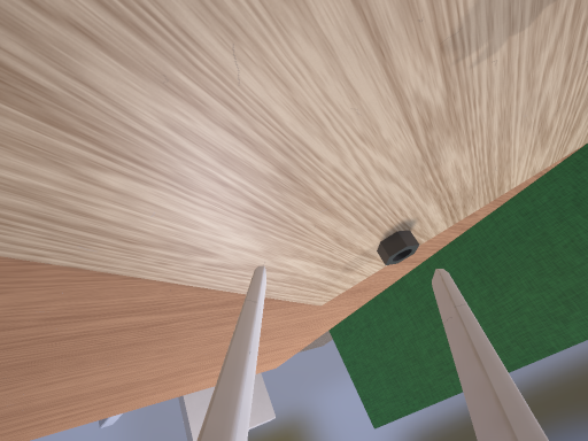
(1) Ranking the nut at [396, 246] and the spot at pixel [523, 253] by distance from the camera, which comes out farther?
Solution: the spot at pixel [523, 253]
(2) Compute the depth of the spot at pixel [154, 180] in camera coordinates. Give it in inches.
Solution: 6 inches
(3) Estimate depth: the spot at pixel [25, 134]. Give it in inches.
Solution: 4 inches
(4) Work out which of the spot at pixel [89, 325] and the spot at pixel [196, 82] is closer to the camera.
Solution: the spot at pixel [196, 82]
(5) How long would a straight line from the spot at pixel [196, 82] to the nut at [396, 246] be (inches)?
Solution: 9 inches
